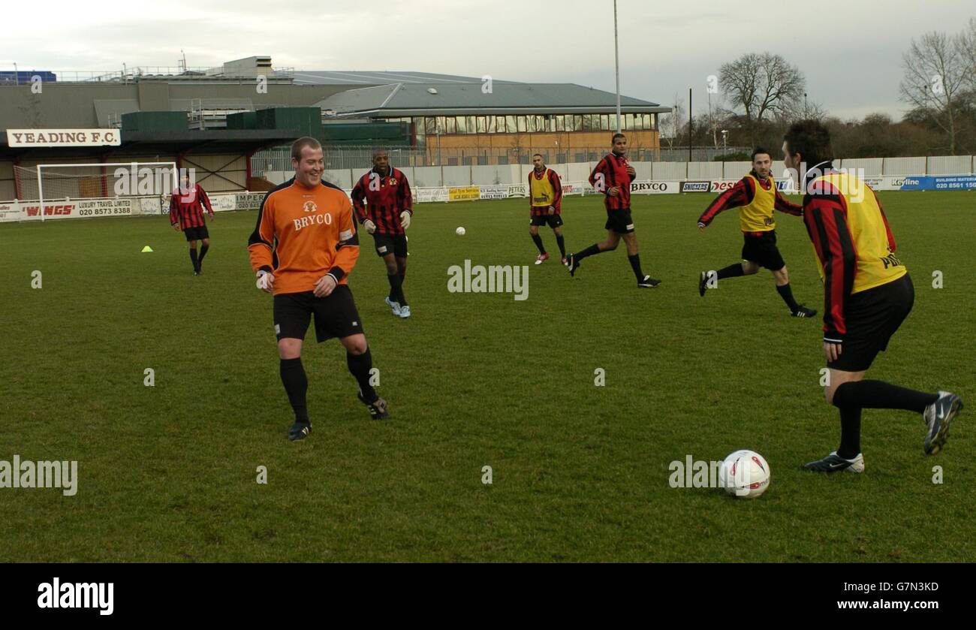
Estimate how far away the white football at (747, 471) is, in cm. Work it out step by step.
Opposite edges: (718, 473), (770, 473)
True span ≈ 29.5 cm
Span in pixels = 770 - 718 = 52 px
Focal length ≈ 920 px
Depth = focal length × true span / span in pixels = 920 × 29.5 / 52 = 521.9 cm
